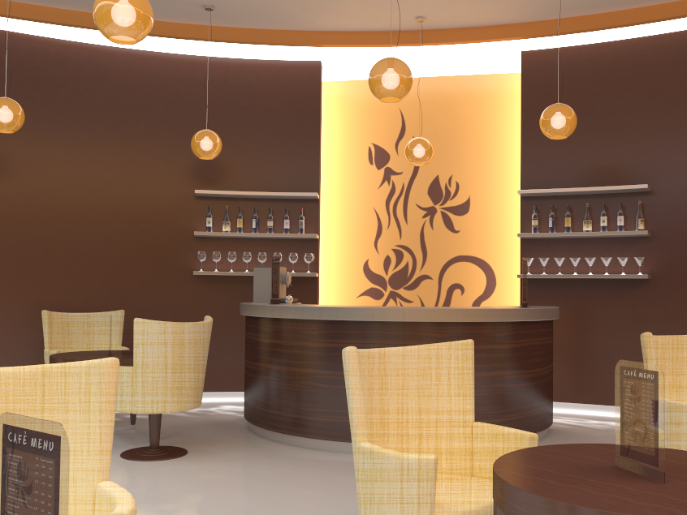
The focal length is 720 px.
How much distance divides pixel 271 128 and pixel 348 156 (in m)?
1.14

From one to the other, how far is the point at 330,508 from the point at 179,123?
5.16m

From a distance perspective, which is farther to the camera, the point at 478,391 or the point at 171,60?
the point at 171,60

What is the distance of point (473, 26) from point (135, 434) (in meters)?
5.18

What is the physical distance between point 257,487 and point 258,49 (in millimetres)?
5159

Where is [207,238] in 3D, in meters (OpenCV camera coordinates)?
(-1.49, -0.20, 7.94)

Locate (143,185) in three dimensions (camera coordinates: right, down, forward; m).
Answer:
(-2.15, -0.78, 7.81)

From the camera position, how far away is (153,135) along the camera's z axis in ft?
25.8

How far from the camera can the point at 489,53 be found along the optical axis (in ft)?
26.2

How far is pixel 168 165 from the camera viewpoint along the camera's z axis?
25.9 feet

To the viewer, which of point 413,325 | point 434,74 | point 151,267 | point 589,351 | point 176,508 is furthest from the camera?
point 434,74

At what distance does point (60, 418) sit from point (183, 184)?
603 centimetres

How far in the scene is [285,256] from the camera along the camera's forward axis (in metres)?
8.02

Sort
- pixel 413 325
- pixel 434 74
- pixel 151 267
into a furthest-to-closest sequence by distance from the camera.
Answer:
pixel 434 74
pixel 151 267
pixel 413 325

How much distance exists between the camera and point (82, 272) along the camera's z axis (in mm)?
7573

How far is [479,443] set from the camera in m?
2.94

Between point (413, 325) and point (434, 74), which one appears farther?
point (434, 74)

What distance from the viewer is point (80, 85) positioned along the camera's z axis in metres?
7.64

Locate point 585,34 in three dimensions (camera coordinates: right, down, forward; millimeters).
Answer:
(2482, -2285, 7340)

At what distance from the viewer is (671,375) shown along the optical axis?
405cm

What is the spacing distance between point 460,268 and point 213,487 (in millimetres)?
4728

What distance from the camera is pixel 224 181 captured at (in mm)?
8006

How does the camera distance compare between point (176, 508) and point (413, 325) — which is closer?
point (176, 508)
